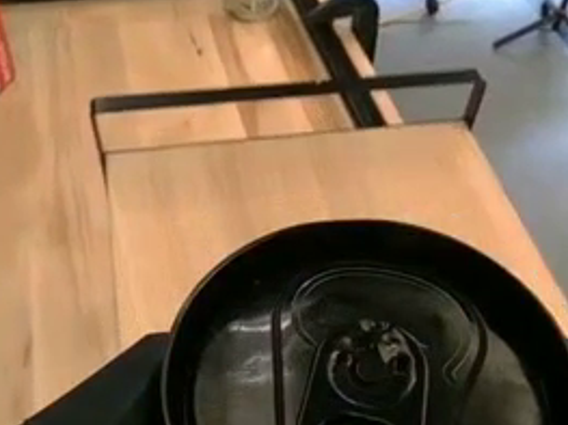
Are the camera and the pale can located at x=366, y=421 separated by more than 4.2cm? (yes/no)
Yes

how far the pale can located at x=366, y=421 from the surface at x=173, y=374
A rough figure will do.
3cm

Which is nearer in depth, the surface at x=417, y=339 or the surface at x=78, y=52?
The surface at x=417, y=339

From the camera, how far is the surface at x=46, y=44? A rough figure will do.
68cm

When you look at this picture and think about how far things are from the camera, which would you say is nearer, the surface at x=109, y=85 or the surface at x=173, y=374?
The surface at x=173, y=374

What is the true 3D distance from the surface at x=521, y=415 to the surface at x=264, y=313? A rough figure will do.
4cm

